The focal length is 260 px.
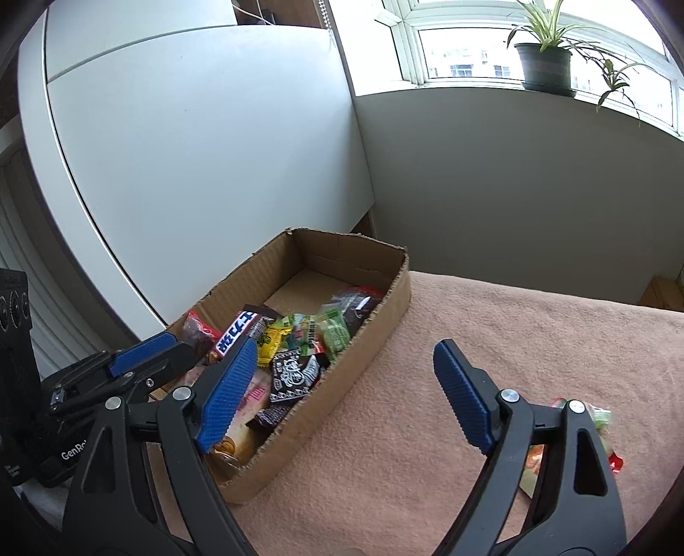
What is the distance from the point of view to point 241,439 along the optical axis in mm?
144

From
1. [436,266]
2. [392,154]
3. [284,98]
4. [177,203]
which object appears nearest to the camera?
[177,203]

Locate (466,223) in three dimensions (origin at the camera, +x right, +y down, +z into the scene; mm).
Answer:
(327, -123, 640)

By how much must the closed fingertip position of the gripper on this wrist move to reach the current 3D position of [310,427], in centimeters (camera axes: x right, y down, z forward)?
(-2.5, 7.6, 3.4)

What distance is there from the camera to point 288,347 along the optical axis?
209 millimetres

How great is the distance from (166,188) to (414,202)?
1.955 feet

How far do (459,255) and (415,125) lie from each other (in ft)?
1.258

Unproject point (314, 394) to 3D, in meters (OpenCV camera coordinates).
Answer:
(-0.018, 0.075, 0.146)

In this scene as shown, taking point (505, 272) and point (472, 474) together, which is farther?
point (505, 272)

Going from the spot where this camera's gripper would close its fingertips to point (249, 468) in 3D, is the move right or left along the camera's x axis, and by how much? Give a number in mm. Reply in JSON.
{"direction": "left", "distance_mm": 55}

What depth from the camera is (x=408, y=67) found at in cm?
94.6

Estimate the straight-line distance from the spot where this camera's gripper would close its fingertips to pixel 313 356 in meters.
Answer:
0.077

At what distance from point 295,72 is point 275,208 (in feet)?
0.900

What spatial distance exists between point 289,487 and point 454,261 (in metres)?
0.720

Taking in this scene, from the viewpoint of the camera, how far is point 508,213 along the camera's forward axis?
1.837 ft

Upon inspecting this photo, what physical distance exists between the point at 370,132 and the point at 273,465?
690 mm

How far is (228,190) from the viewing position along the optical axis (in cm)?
33.8

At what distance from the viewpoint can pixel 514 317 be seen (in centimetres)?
21.0

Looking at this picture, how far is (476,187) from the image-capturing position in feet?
1.860

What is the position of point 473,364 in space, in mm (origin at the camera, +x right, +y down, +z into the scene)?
(109, 79, 191)

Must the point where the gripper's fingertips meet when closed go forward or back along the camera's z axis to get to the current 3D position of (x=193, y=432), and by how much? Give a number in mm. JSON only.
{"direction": "back", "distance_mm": 73}

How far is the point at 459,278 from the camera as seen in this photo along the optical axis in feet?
0.882

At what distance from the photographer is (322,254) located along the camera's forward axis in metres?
0.307

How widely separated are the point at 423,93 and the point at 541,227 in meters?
0.441

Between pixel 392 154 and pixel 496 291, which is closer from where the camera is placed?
pixel 496 291

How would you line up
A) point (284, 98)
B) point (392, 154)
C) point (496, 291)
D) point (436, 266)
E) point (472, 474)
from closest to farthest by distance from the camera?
point (472, 474)
point (496, 291)
point (284, 98)
point (392, 154)
point (436, 266)

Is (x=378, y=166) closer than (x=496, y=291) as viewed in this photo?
No
